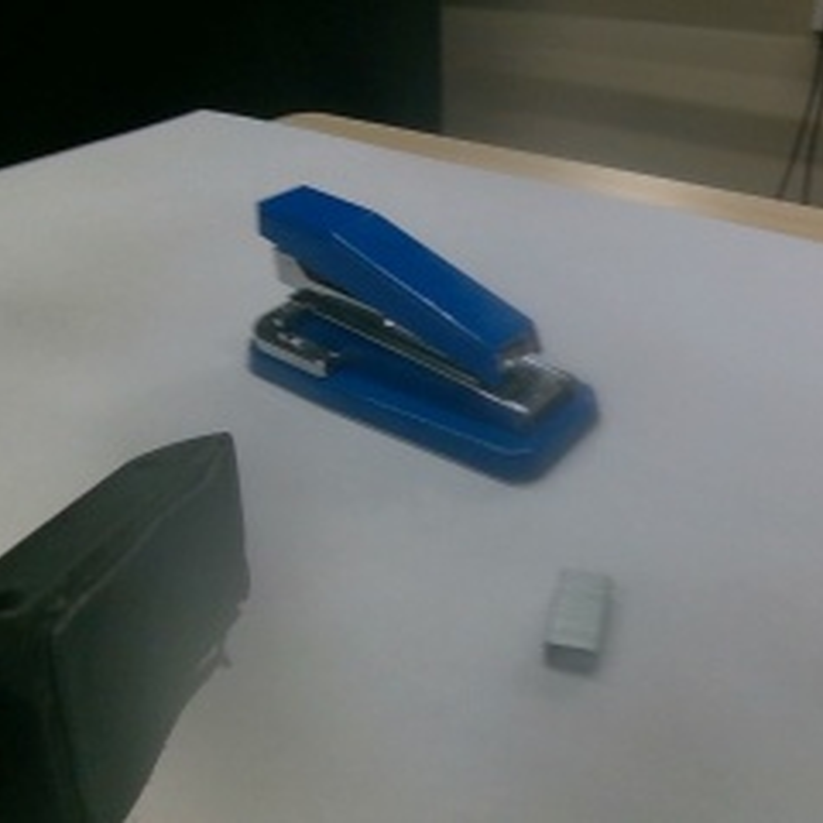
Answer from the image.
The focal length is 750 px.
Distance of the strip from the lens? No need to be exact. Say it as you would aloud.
Nineteen centimetres.

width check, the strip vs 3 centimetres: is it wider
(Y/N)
N.

